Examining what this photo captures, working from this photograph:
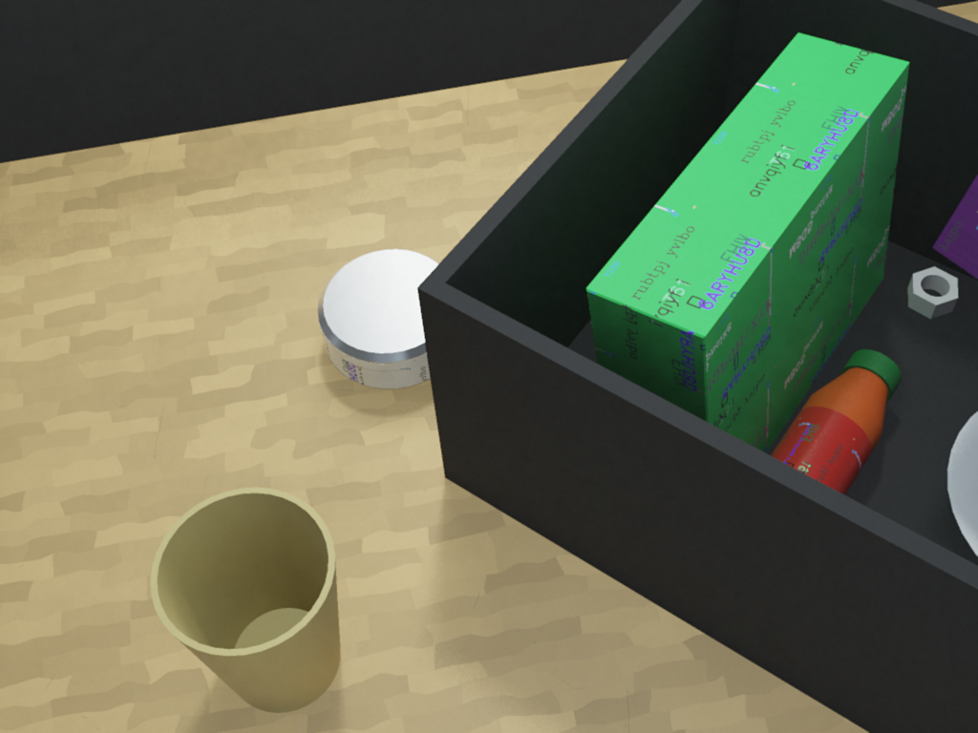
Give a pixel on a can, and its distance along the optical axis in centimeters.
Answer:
(377, 319), 72.7 centimeters

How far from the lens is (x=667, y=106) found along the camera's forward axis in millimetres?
700

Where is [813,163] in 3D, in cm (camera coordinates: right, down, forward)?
(15.5, -9.7, 60.0)

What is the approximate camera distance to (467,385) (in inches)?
23.80

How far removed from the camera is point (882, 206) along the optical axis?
27.36 inches

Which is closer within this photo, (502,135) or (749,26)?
(749,26)

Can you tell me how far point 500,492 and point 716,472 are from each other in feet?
0.572

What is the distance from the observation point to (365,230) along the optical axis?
0.814 m

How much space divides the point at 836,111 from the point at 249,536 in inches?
14.01

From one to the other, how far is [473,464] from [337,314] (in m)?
0.131

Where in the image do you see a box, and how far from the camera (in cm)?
(761,244), 57.2 cm

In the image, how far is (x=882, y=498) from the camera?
0.680 metres

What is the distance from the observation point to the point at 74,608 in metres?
0.668

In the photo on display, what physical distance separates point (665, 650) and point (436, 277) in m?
0.229

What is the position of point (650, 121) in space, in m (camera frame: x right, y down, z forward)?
(0.089, -0.135, 0.690)

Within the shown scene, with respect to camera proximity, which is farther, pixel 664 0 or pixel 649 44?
pixel 664 0

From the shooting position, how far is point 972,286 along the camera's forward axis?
761mm

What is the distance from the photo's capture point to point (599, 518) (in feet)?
2.040

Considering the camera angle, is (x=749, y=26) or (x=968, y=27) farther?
(x=749, y=26)
